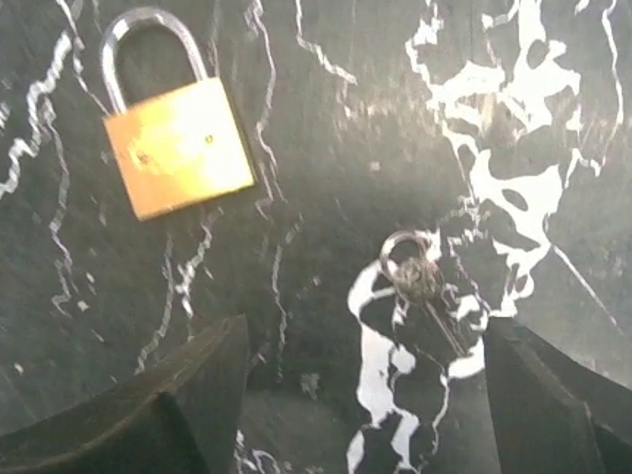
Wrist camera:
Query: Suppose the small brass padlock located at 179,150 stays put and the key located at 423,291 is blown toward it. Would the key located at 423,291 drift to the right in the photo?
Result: no
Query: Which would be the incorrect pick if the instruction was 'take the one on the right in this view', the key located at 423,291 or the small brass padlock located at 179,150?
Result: the small brass padlock
